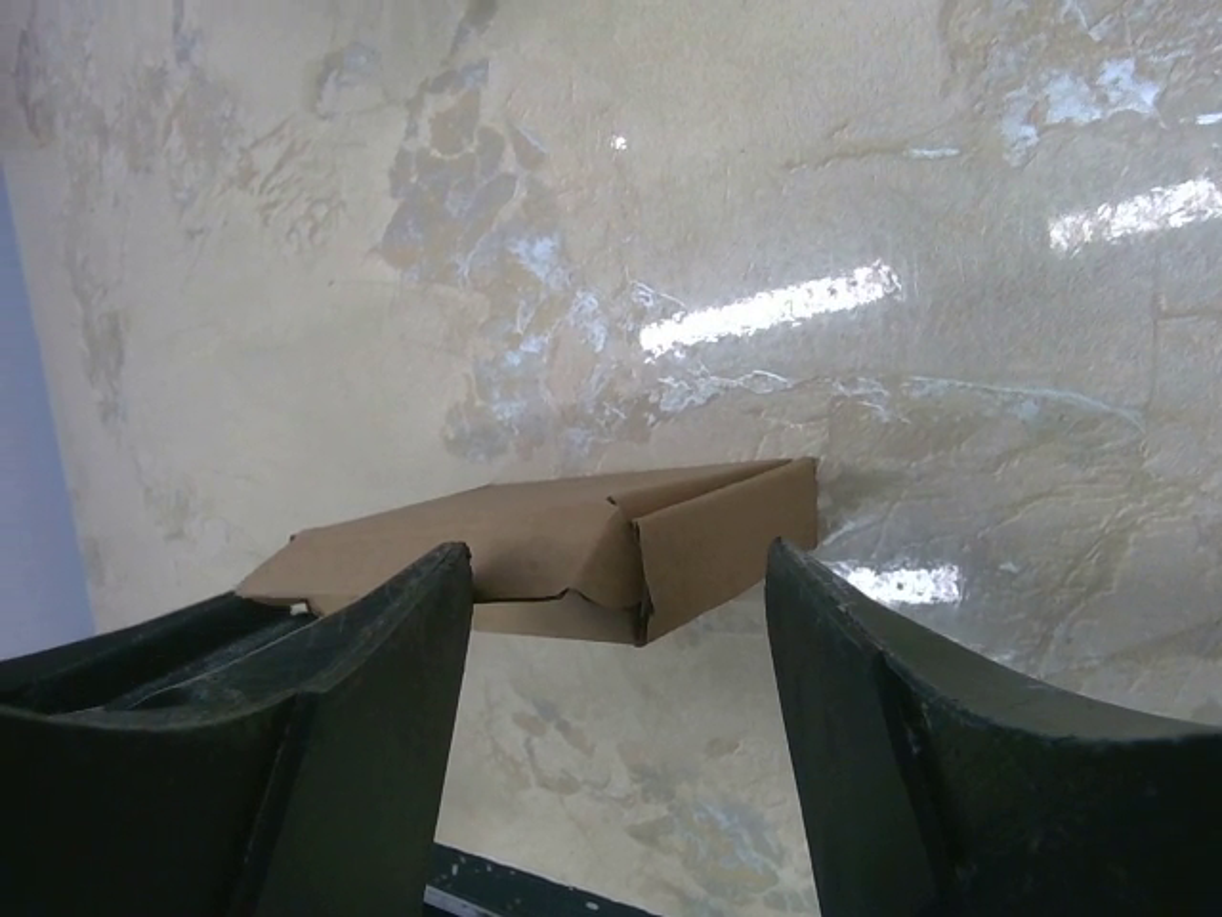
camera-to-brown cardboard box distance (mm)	150
